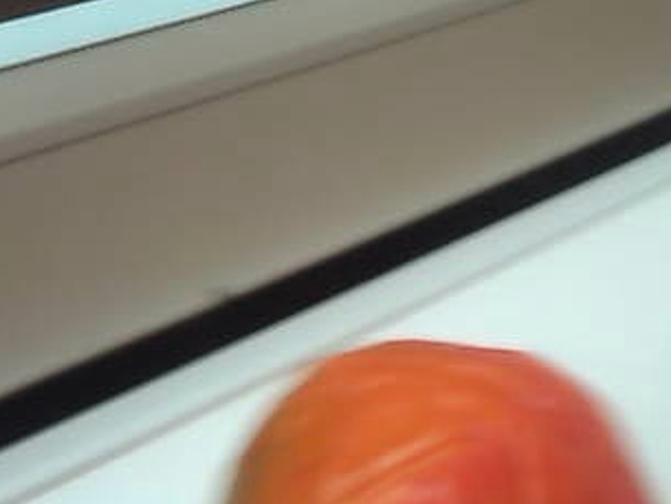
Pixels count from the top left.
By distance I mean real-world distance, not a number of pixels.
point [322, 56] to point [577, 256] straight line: 11.9 cm
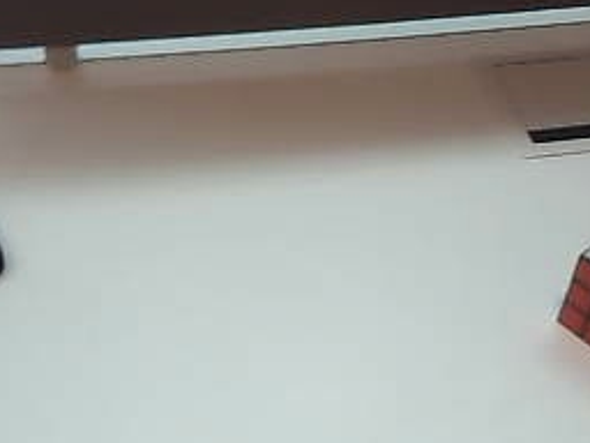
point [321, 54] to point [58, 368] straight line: 34.3 cm
